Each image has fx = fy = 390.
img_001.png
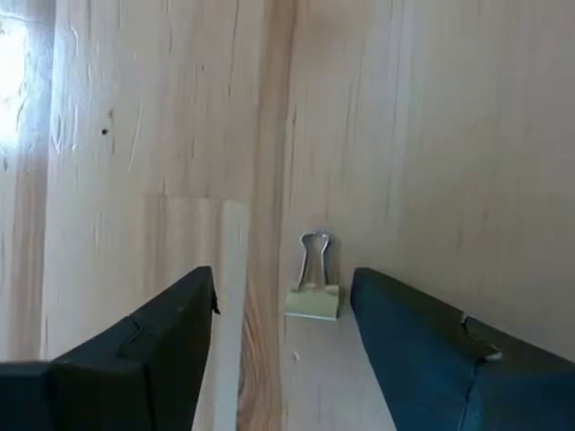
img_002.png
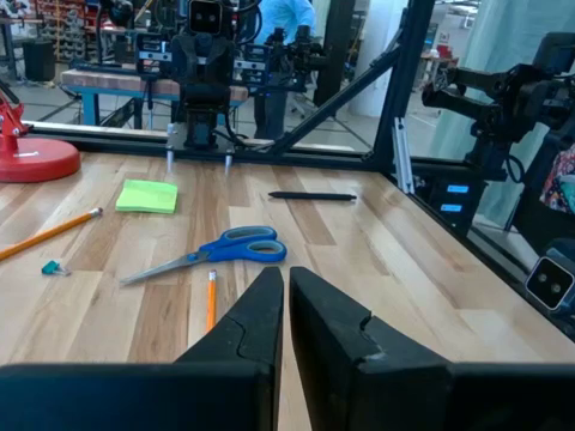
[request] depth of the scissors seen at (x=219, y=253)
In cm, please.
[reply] 42
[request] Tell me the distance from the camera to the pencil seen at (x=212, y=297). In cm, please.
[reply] 36
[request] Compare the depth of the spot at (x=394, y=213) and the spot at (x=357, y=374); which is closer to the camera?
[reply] spot at (x=357, y=374)
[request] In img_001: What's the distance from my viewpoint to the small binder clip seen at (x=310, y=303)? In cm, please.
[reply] 11
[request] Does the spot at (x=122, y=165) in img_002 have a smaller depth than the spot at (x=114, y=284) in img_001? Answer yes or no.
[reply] no
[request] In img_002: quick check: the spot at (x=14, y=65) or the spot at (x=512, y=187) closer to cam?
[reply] spot at (x=512, y=187)
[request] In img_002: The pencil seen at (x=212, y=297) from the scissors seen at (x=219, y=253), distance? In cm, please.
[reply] 7
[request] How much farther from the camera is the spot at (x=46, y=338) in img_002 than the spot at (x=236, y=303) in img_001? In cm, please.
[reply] 16
